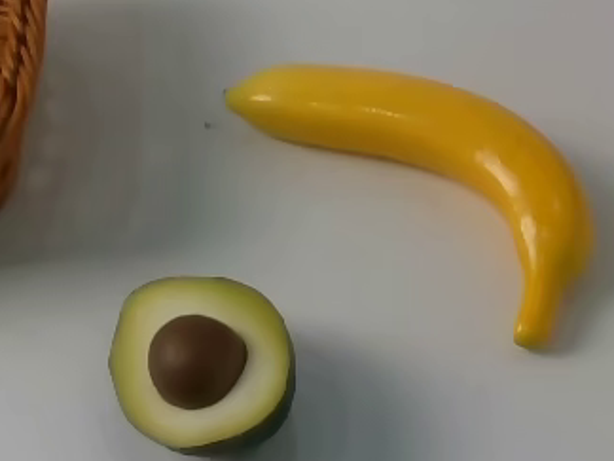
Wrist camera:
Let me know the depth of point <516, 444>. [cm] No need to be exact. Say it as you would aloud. Forty-two centimetres
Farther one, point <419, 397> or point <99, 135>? Point <99, 135>
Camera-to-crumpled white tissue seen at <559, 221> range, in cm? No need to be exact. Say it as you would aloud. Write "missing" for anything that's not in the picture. missing
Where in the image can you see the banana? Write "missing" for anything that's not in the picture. <450, 154>
